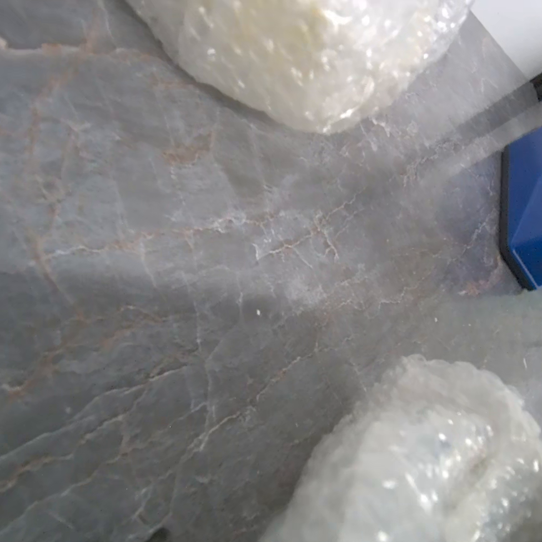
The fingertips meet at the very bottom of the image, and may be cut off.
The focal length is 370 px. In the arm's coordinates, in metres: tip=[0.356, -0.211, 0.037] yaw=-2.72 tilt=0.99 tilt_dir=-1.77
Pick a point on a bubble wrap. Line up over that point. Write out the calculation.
Bubble wrap: pixel (316, 55)
Where the gripper would land: (226, 519)
Gap right in the picture ~ -0.014 m (measured parallel to the ground, though from here the point appears right of the landing spot)
Gap up in the picture ~ 0.113 m
Picture right, in the arm's axes = (cos(yaw), sin(yaw)) = (cos(-2.72), sin(-2.72)) = (-0.912, -0.409)
Picture up, in the arm's axes = (-sin(yaw), cos(yaw)) = (0.409, -0.912)
Move = gap right * picture right + gap up * picture up = -0.014 * (-0.912, -0.409) + 0.113 * (0.409, -0.912) = (0.059, -0.097) m
New position = tip + move = (0.356, -0.211) + (0.059, -0.097) = (0.415, -0.308) m
Distance to move = sqrt(0.059**2 + (-0.097)**2) = 0.114 m
Already lined up (within 0.02 m)? 0.114 >= 0.02, so no
